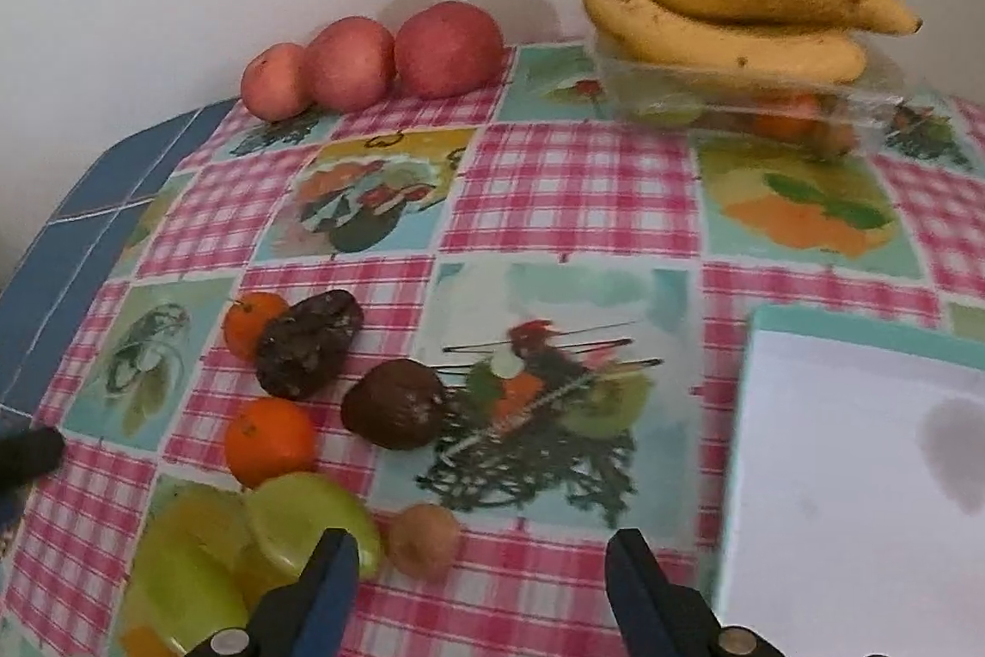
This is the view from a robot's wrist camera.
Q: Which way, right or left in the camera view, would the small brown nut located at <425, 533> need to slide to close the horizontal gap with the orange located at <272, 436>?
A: Left.
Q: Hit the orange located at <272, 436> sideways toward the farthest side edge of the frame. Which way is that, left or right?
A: Right.
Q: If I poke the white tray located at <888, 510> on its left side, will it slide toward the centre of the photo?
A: No.
